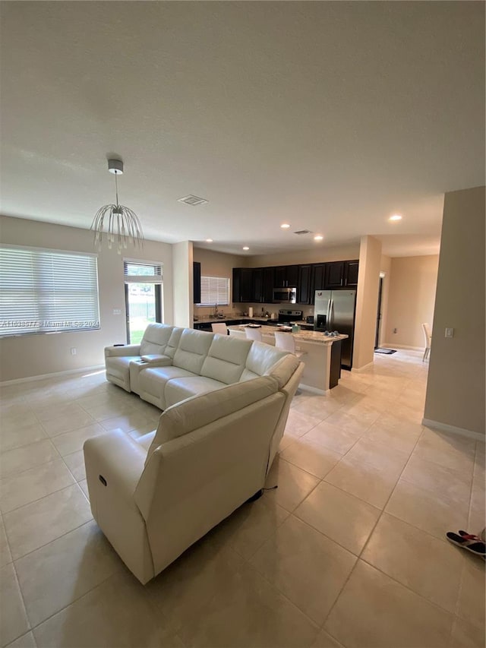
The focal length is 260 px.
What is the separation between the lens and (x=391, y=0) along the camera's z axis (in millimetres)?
1032

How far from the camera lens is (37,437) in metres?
2.80

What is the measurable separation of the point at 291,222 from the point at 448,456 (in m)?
3.66

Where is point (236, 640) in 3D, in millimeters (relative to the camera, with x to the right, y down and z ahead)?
(-29, 1414, 1167)

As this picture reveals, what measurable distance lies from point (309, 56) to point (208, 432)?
1928 millimetres

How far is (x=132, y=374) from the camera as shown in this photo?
387cm

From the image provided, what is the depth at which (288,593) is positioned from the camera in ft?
4.47

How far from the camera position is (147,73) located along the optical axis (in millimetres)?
1398

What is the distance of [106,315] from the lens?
5379mm

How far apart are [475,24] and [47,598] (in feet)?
11.0

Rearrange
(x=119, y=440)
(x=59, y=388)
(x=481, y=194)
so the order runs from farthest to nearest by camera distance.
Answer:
1. (x=59, y=388)
2. (x=481, y=194)
3. (x=119, y=440)

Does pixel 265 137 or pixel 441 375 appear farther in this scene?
pixel 441 375

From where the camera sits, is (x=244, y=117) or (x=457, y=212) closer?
(x=244, y=117)

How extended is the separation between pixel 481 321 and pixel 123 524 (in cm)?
369

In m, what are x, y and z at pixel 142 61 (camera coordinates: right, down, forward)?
(-0.51, -1.33, 1.33)

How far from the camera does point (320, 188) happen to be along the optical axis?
2.86m

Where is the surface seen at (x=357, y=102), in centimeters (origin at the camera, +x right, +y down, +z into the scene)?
(69, -134, 157)

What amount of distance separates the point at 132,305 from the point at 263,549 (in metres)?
5.40

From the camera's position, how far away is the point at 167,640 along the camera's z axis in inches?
45.8

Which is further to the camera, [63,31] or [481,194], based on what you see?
[481,194]

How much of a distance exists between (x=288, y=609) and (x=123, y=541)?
91cm

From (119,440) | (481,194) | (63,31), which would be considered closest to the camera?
(63,31)

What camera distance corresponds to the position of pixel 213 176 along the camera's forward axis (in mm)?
2619
